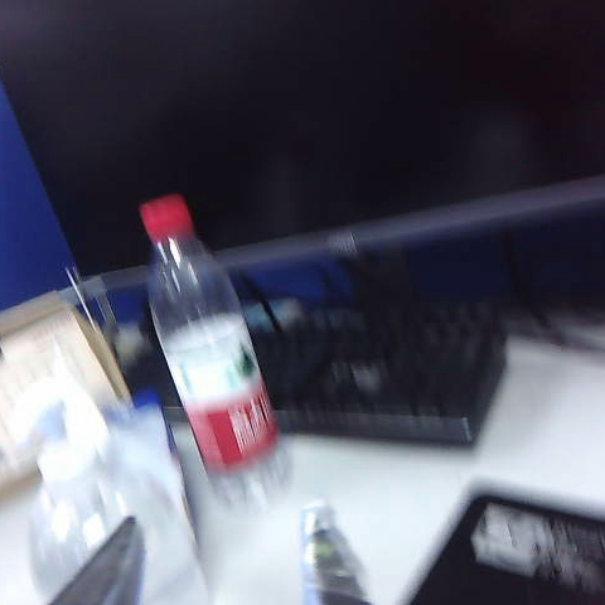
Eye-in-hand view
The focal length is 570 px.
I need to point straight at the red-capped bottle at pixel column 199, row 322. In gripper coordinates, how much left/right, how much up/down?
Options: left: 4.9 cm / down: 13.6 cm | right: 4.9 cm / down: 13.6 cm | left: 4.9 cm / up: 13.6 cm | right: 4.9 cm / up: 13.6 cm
left: 4.9 cm / down: 13.6 cm
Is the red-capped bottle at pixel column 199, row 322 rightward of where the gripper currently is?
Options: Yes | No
No
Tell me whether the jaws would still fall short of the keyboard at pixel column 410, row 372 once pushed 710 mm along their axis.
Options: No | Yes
No
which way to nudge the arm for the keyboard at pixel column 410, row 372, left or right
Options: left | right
right
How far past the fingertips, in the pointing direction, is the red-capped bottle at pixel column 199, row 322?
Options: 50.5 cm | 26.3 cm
26.3 cm
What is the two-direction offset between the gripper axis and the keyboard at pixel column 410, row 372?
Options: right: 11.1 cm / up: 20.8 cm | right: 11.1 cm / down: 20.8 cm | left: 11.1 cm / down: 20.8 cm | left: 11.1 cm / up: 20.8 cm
right: 11.1 cm / down: 20.8 cm
